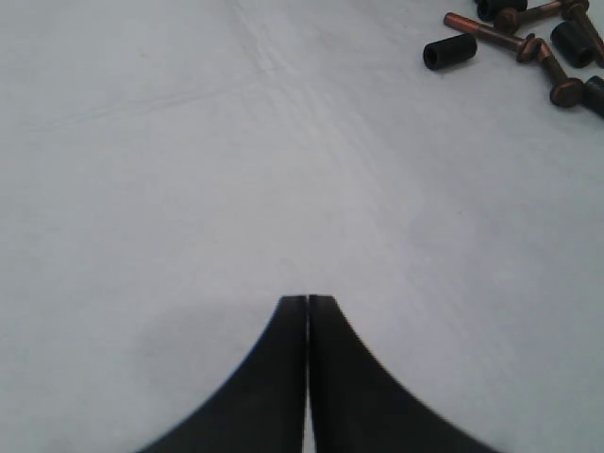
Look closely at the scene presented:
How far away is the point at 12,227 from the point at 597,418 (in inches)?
11.03

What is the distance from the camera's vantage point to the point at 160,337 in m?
0.20

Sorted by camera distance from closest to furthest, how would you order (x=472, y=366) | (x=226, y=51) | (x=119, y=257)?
(x=472, y=366), (x=119, y=257), (x=226, y=51)

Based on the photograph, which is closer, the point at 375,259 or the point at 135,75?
the point at 375,259

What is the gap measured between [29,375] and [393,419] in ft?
0.59

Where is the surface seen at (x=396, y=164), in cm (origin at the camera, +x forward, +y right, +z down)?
(27.6, 5.6, -2.5)

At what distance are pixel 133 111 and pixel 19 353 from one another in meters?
0.15

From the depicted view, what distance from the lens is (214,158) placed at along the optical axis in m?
0.27

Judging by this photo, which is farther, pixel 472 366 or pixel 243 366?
pixel 472 366

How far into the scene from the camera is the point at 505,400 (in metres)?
0.20

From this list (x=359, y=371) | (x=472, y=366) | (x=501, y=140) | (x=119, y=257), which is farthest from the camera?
(x=501, y=140)

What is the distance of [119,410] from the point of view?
0.611 ft

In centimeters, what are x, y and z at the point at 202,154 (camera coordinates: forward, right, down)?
(27.2, -5.9, -3.0)

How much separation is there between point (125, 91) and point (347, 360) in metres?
0.27

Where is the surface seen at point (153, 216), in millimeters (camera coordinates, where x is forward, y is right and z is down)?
(243, -78, 5)

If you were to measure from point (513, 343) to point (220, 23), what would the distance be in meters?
0.29

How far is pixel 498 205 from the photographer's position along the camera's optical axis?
10.31 inches

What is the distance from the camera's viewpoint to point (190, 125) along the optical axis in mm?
286

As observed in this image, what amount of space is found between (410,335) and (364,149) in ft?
0.39

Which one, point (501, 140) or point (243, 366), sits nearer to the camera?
point (243, 366)

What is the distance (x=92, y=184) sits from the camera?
0.25 meters

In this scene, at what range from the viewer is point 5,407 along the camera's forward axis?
0.18m

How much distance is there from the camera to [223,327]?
0.686ft
